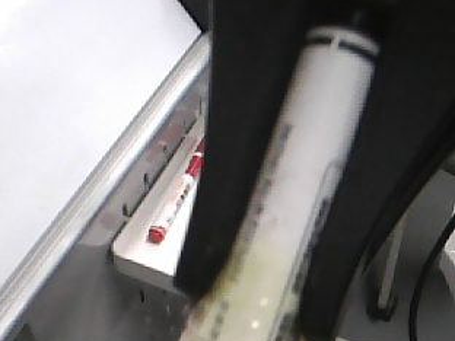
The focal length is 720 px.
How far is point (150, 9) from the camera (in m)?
0.547
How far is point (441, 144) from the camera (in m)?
0.112
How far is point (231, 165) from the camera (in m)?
0.112
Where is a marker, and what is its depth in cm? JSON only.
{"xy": [254, 328], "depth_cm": 10.7}
